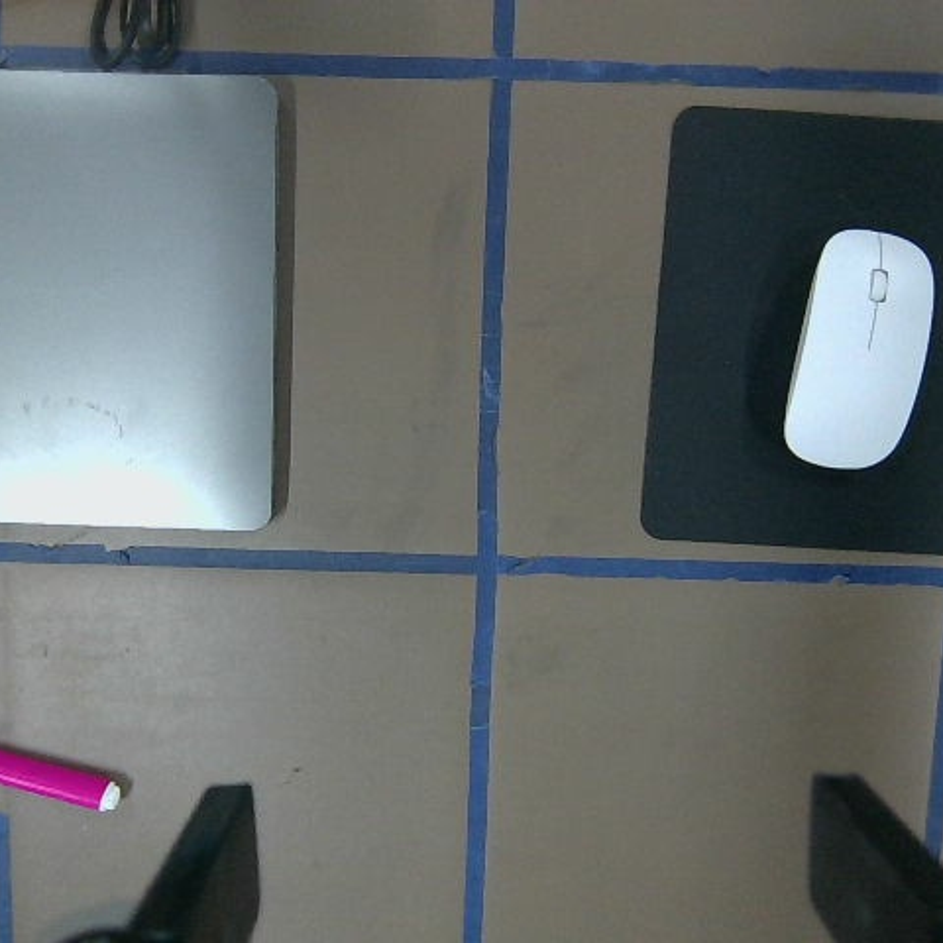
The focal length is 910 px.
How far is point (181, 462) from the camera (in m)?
0.443
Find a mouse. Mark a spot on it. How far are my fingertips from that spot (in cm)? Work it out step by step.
Where the fingertips would meet: at (529, 806), depth ~ 16.0 cm
Mouse: at (873, 293), depth ~ 42.1 cm
Forward = object depth - fingertip depth = 42.1 - 16.0 = 26.1 cm
Right of the fingertips ~ 17.7 cm
Down from the fingertips ~ -14.0 cm
Total distance = sqrt(forward**2 + right**2 + down**2) = sqrt(26.1**2 + 17.7**2 + (-14.0)**2) = 34.5 cm
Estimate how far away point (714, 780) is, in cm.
46.9
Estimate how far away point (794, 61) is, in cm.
43.1
